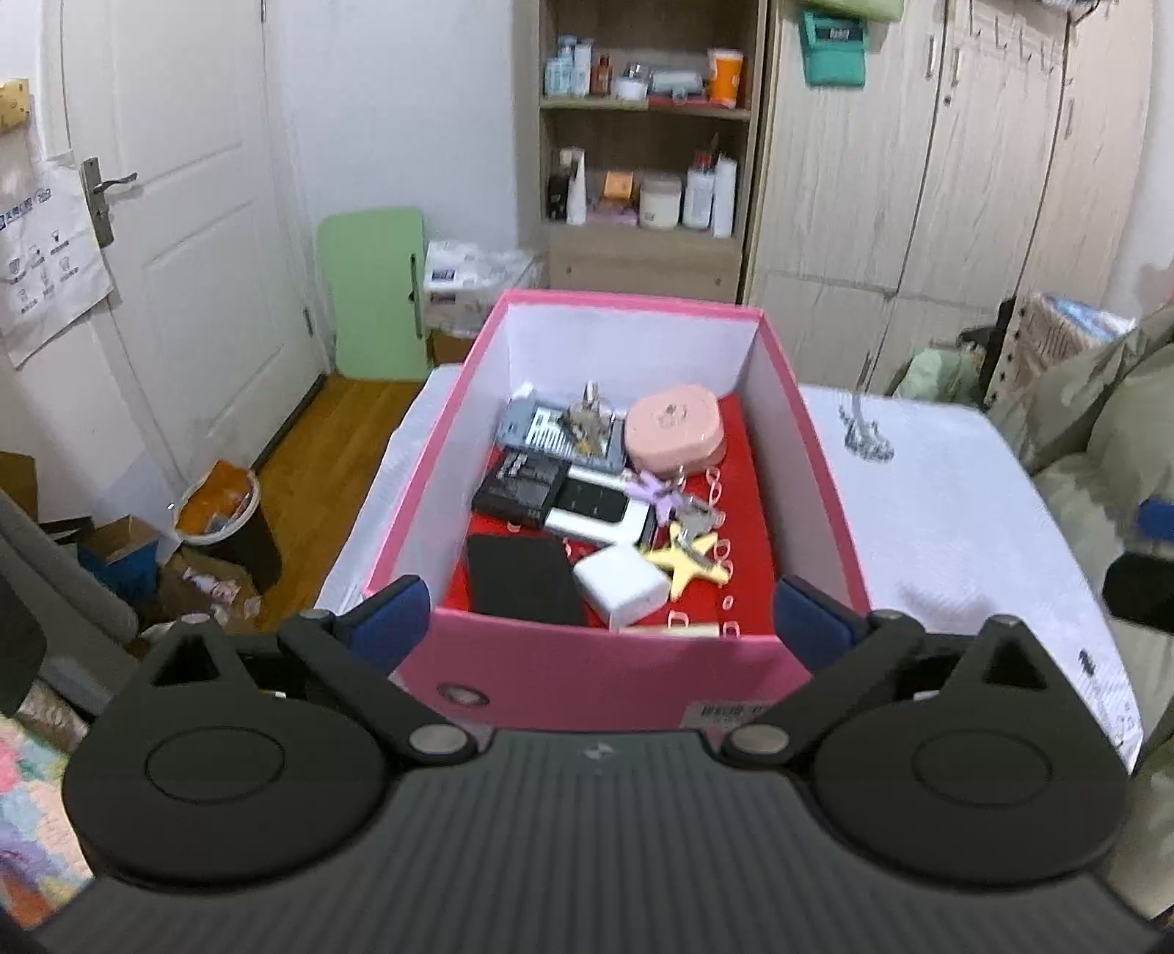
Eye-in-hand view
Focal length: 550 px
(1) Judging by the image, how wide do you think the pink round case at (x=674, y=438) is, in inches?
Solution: 2.9 in
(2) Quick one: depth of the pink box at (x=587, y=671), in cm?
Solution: 20.8 cm
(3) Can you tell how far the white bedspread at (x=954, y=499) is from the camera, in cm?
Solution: 41.1 cm
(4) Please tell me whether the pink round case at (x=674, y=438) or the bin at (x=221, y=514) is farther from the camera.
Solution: the bin
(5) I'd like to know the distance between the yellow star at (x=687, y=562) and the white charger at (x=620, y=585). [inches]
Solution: 1.9 in
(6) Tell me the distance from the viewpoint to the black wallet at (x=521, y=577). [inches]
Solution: 12.1 in
